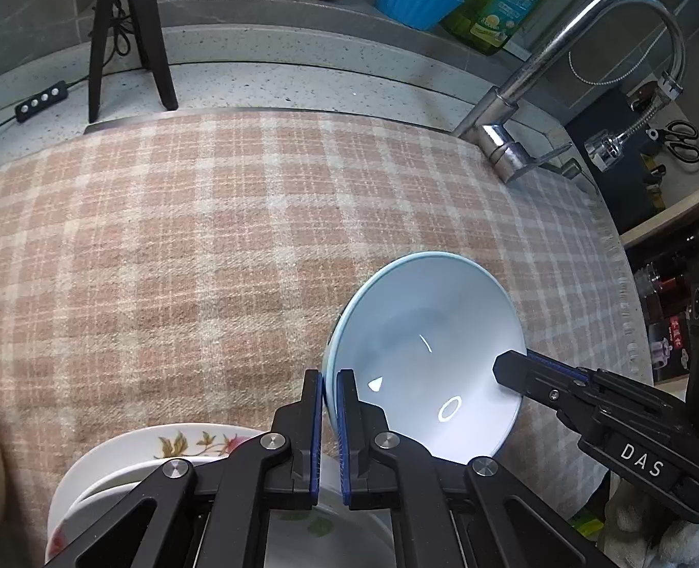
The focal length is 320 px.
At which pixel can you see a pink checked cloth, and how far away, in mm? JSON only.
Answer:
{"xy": [180, 242], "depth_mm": 167}

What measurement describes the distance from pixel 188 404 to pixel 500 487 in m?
0.147

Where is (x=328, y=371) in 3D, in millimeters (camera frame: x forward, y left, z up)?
(115, 7, -33)

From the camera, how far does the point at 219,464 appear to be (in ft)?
0.225

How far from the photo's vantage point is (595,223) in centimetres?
40.6

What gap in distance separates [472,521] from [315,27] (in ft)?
1.394

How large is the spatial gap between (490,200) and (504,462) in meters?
0.239

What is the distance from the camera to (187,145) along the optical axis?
19.3 cm

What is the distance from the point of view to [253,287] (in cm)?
17.4

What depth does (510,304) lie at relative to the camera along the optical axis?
0.501 feet

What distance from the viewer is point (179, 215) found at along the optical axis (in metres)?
0.173

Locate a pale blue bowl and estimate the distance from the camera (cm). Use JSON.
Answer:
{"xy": [430, 351], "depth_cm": 16.5}

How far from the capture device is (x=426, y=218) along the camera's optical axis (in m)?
0.243

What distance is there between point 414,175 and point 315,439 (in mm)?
234

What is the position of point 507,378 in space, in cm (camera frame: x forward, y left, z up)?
(14.6, -8.4, -4.9)

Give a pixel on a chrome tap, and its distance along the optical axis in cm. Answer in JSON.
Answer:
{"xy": [502, 149], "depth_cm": 28.0}

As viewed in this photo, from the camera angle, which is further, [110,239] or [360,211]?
[360,211]

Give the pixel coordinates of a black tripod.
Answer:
[150,37]

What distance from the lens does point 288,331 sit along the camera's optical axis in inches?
6.82

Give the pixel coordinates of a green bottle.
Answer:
(498, 2)

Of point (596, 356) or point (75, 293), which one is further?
point (596, 356)

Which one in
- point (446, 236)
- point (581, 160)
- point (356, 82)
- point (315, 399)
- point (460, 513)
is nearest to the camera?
point (460, 513)
